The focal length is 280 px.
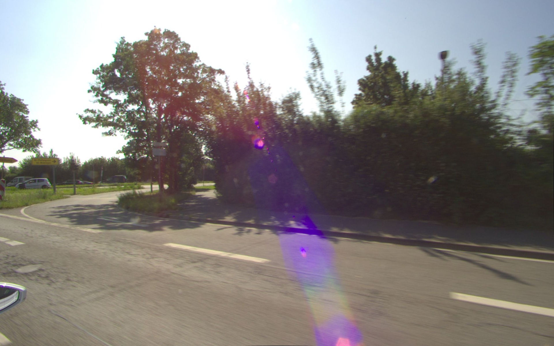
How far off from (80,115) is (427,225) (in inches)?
995

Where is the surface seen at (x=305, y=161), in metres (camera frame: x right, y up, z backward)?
(1.09, 0.63, -11.12)

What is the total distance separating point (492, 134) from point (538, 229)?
2.73 meters

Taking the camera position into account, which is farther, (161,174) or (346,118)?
(161,174)

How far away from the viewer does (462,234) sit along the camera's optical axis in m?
7.36

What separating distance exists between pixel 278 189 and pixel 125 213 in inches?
303

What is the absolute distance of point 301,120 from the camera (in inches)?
457

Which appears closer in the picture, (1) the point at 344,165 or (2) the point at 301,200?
(1) the point at 344,165

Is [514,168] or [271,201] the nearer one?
[514,168]

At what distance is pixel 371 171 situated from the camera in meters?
9.90

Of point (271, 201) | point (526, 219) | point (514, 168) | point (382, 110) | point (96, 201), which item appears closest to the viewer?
point (526, 219)

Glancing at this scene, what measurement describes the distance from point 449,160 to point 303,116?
5.40m

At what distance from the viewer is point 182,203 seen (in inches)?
640

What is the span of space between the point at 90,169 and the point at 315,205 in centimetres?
5955

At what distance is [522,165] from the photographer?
789cm

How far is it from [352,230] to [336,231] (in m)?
0.46

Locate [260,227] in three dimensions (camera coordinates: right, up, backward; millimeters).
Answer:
(-559, -1587, -9445)

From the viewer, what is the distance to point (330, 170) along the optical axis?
34.7ft

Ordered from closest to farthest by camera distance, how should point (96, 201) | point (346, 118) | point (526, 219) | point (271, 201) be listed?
point (526, 219)
point (346, 118)
point (271, 201)
point (96, 201)

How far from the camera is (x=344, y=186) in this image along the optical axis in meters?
10.4

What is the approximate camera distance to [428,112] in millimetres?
9440

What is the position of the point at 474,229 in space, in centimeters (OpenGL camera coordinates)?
(544, -136, -784)

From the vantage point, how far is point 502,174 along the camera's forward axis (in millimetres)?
8101
